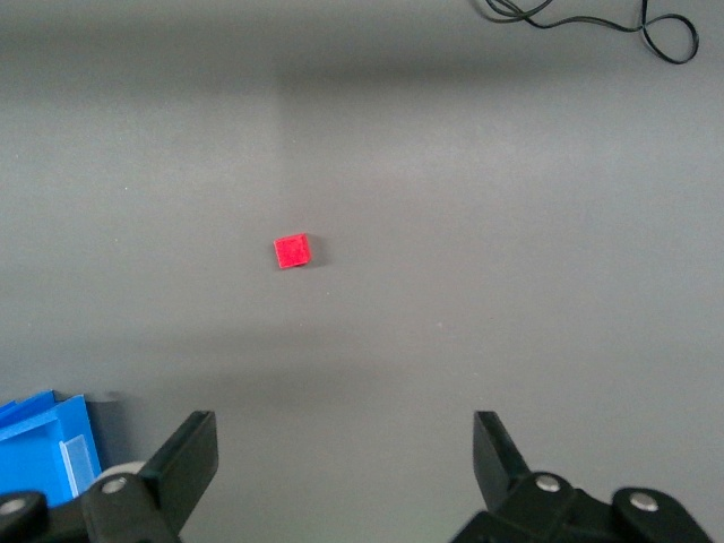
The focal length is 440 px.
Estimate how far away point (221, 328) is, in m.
0.607
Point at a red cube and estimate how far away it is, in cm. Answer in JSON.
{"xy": [292, 248], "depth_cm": 54.9}
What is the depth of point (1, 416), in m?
0.565
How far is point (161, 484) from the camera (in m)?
0.115
